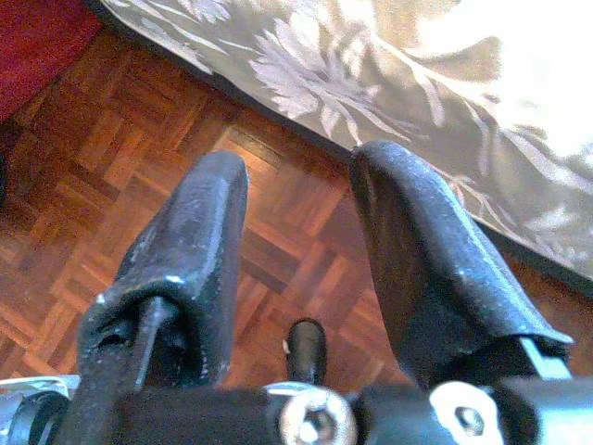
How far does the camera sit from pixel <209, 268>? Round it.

Approximately 6 centimetres.

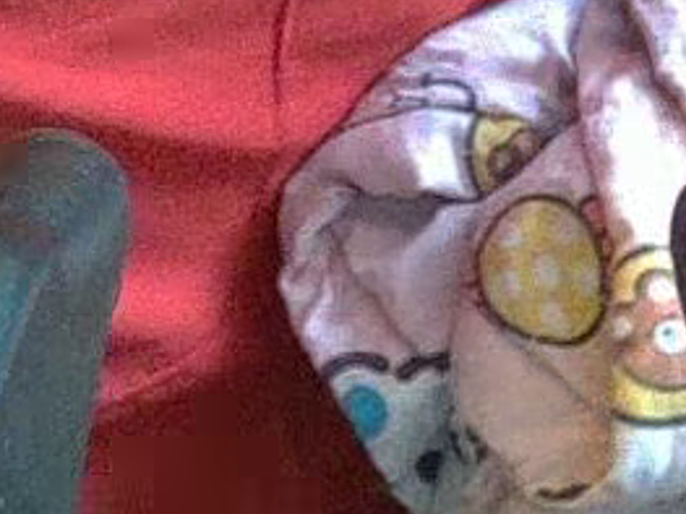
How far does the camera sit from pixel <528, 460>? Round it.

Approximately 47 centimetres.

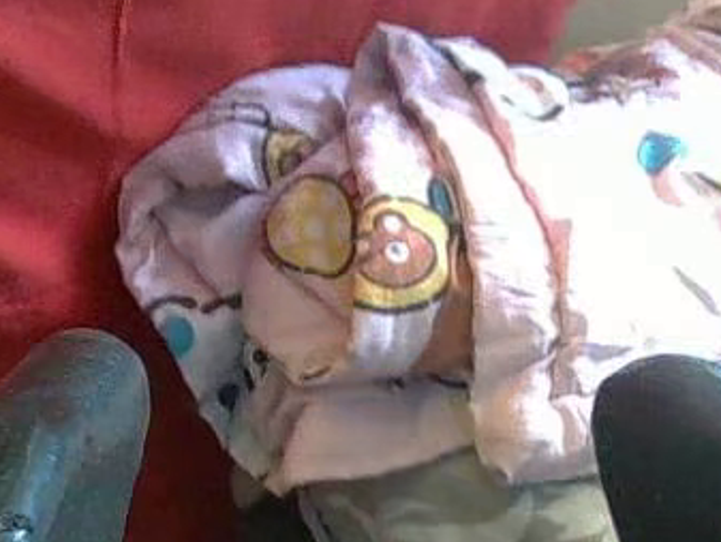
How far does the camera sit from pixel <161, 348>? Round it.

Approximately 63 centimetres.

